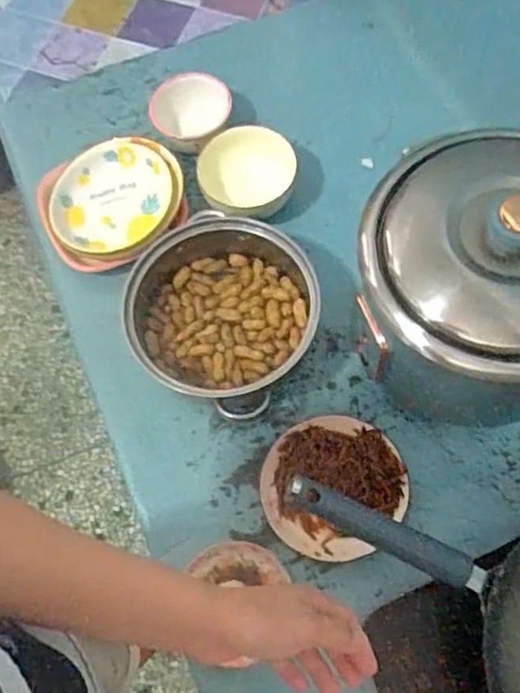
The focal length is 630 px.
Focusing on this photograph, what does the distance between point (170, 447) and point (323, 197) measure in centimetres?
42.9

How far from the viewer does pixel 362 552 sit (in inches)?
27.85

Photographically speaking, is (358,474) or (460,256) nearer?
(460,256)

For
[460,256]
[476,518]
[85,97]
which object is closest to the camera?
[460,256]

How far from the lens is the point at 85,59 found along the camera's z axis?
103.7 centimetres

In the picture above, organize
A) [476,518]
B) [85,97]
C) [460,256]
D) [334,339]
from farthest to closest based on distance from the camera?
[85,97]
[334,339]
[476,518]
[460,256]

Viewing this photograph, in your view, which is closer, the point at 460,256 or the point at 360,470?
the point at 460,256

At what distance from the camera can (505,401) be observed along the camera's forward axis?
29.94 inches

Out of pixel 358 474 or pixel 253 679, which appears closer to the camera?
pixel 253 679

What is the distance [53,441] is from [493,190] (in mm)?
1107

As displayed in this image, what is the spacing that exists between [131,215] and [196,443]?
1.111 ft

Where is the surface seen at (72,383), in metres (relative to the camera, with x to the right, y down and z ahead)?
(-0.431, 0.091, 1.444)

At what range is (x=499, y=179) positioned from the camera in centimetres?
60.1

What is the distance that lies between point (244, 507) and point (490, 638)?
30.2cm

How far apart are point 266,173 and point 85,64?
40.5cm

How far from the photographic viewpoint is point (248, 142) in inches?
34.89

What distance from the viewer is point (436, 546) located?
0.57 m

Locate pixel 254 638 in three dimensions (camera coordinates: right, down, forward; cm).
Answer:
(-0.3, 18.0, 37.4)

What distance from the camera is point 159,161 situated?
89.7 cm

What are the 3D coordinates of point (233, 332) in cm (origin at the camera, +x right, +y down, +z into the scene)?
(-3.3, -1.5, 79.8)

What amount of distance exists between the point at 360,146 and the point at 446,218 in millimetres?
384

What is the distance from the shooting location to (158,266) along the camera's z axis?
833 millimetres

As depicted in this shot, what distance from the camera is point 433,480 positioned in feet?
2.41
